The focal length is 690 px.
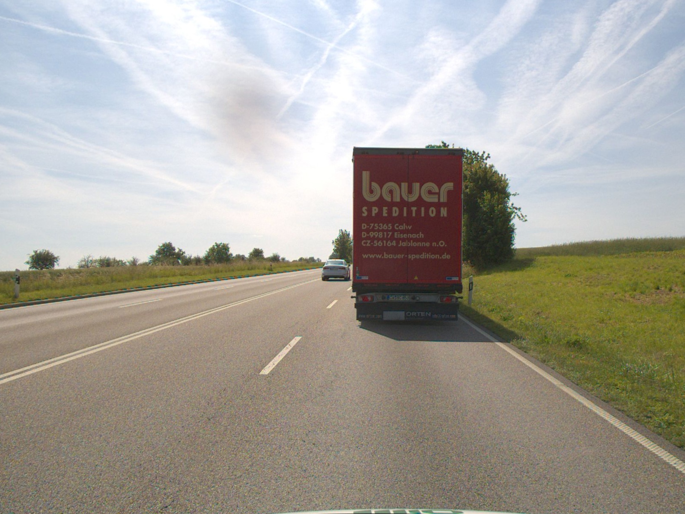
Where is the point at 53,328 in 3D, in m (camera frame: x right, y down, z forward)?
(-6.29, 1.48, 15.36)

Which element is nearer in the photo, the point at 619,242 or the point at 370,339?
the point at 370,339

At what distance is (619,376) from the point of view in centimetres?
900

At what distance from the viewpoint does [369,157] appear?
15.6 metres

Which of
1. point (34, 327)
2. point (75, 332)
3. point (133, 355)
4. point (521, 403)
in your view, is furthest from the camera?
point (34, 327)

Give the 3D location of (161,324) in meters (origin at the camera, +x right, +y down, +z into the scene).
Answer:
(-4.07, 1.45, 15.75)

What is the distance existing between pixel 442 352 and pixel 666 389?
3.91m

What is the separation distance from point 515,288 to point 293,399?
920 inches

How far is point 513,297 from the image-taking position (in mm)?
25579

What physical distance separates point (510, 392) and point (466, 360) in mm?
2483

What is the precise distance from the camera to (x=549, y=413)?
6.85 meters

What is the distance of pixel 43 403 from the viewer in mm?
7318

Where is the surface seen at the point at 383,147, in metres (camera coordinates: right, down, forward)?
(0.93, -2.35, 15.57)

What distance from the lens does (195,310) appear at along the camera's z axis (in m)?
20.2

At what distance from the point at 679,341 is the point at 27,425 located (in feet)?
36.3

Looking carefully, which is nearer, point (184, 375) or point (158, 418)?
point (158, 418)

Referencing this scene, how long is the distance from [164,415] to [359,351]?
5056 mm

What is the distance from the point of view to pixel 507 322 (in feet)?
54.8

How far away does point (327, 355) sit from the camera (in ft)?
35.6

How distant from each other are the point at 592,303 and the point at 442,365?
14467mm

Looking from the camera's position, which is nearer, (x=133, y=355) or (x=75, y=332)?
(x=133, y=355)

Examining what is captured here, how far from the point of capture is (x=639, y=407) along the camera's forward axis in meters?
7.18

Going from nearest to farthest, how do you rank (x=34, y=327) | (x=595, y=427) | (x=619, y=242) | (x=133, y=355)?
(x=595, y=427), (x=133, y=355), (x=34, y=327), (x=619, y=242)
